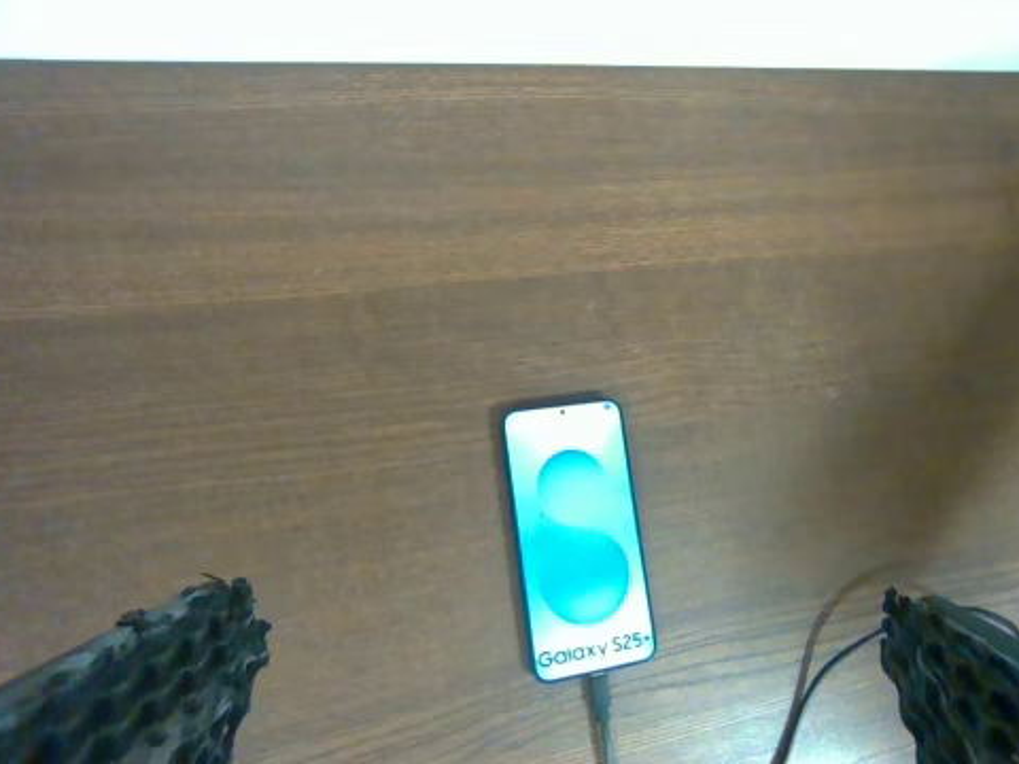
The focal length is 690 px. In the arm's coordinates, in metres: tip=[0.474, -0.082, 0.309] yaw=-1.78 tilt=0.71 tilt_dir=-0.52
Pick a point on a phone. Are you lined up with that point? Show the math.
Phone: pixel (578, 533)
Where the gripper would land if lowered vertically: (439, 555)
Gap right in the image ≈ 0.080 m
Gap up in the image ≈ 0.014 m
Image right, in the arm's axes = (cos(yaw), sin(yaw)) = (cos(-1.78), sin(-1.78)) = (-0.208, -0.978)
Image up, in the arm's axes = (-sin(yaw), cos(yaw)) = (0.978, -0.208)
Move = gap right · image right + gap up · image up = 0.080 · (-0.208, -0.978) + 0.014 · (0.978, -0.208) = (-0.003, -0.081) m
New position = tip + move = (0.474, -0.082) + (-0.003, -0.081) = (0.471, -0.163) m
Length of the move = √((-0.003)² + (-0.081)²) = 0.081 m
Lined up (within 0.02 m)? 0.081 ≥ 0.02, so no
